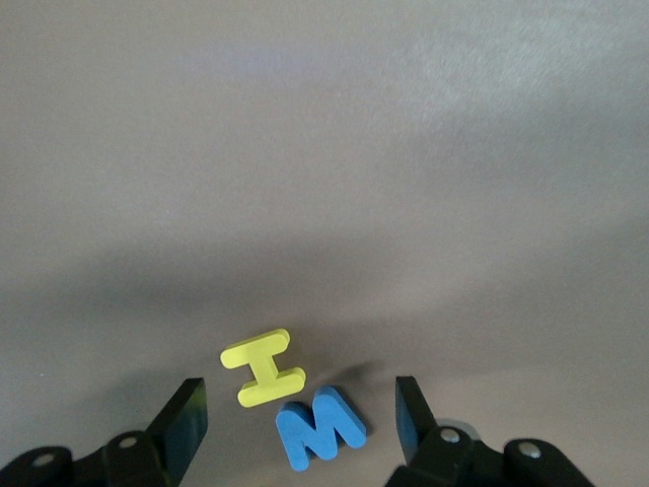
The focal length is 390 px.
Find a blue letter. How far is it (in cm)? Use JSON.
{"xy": [302, 430], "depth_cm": 18.0}
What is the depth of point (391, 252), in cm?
17.2
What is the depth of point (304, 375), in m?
0.181
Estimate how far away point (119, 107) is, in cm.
16.8
